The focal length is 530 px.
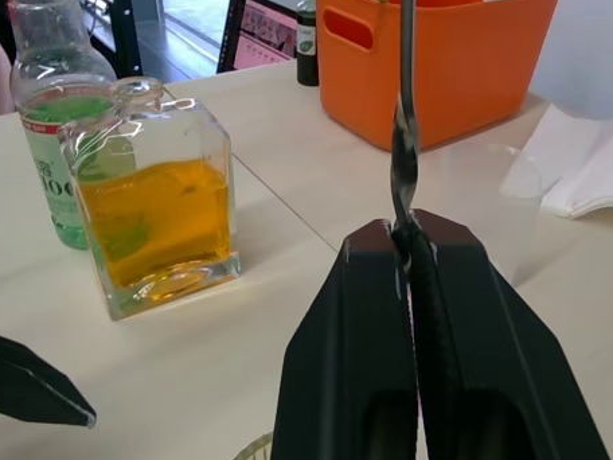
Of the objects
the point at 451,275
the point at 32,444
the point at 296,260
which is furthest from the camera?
the point at 296,260

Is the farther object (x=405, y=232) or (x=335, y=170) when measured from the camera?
(x=335, y=170)

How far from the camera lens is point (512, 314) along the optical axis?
2.67 inches

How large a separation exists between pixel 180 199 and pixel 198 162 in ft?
0.085

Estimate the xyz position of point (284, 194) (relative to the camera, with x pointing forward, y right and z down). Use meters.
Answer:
(0.471, -0.019, -0.032)

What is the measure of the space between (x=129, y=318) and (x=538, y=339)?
326 millimetres

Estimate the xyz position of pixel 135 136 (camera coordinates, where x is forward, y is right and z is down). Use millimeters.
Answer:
(304, -96, -53)

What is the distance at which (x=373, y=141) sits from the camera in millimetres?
542

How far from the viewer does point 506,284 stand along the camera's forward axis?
0.236 ft

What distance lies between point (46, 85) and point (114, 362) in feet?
0.581

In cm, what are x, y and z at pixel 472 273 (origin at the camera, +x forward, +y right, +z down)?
(7.1, 2.3, 0.6)

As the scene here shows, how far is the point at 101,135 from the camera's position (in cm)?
29.9

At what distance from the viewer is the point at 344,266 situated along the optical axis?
7.4 cm

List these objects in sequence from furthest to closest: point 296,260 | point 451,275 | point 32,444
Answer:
point 296,260 > point 32,444 > point 451,275

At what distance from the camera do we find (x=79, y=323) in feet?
1.151

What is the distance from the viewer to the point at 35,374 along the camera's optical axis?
20.4 cm

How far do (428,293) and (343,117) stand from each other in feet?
1.675

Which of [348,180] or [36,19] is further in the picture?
[348,180]

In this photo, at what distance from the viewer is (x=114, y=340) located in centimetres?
34.1

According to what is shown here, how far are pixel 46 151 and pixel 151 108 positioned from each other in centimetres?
9.9

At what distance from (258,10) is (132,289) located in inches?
33.48

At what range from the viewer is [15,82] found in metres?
0.340
